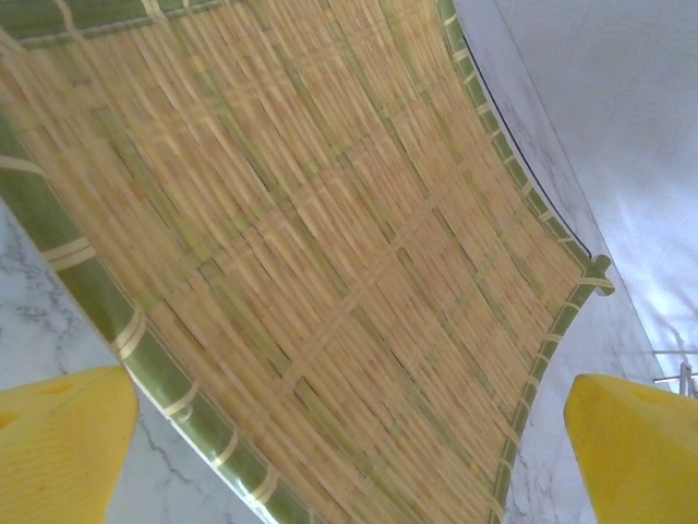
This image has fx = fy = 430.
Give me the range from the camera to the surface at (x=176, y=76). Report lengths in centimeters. Approx. 11.2 centimeters
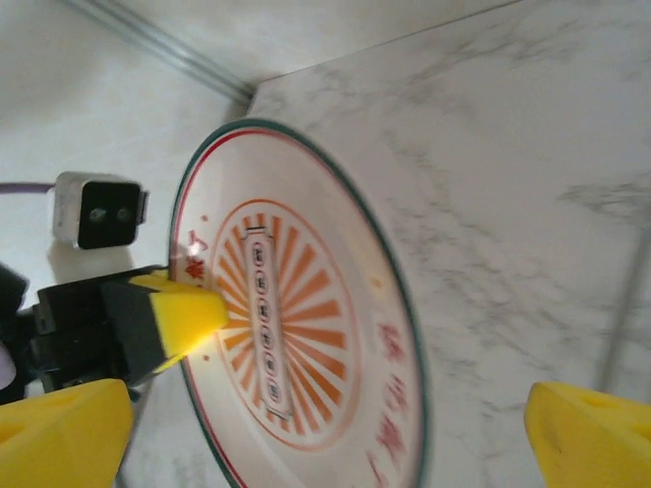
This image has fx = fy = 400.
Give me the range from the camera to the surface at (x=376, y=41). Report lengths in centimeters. Approx. 46.1 centimeters
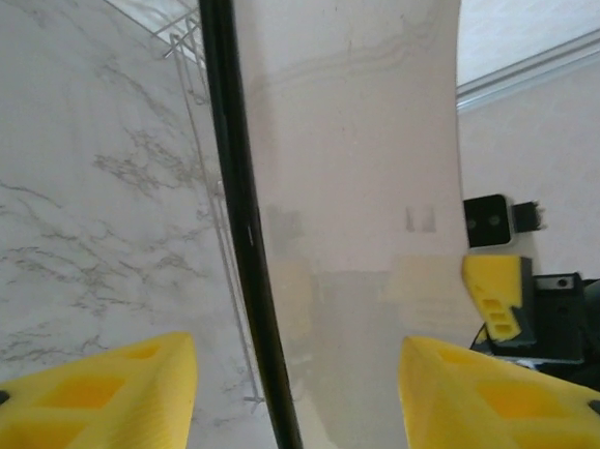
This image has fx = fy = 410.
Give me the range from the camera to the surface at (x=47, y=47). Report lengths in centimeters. Approx. 28.9 centimeters
